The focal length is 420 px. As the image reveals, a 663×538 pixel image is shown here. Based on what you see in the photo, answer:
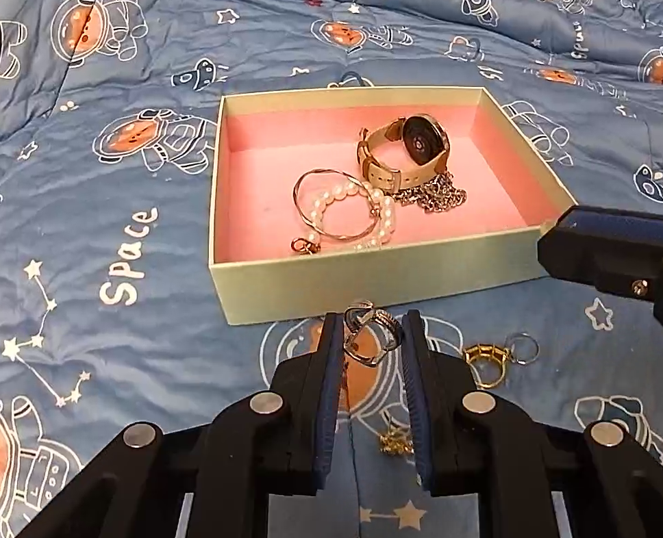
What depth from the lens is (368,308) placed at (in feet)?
0.720

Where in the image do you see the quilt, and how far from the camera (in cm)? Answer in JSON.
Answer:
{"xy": [34, 179], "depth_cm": 26.7}

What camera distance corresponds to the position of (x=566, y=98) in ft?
1.101

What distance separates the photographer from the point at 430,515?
0.154m

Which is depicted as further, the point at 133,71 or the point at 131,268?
the point at 133,71

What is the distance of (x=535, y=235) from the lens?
0.657 feet

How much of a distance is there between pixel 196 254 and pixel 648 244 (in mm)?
222

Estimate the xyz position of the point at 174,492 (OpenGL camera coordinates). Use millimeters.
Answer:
(-32, -45, -71)

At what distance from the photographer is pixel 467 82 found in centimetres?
34.0

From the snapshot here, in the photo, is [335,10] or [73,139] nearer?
[73,139]

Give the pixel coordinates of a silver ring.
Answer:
(370, 335)

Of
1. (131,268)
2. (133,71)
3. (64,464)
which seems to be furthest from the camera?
(133,71)

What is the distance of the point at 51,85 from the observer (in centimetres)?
32.0

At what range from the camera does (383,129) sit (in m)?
0.288

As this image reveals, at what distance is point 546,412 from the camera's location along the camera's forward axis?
0.181 metres

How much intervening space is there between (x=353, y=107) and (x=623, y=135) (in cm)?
25.8

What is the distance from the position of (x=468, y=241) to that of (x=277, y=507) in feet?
0.487

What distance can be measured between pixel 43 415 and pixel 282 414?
16.7 centimetres

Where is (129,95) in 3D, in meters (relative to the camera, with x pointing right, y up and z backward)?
(-0.199, 0.159, -0.347)
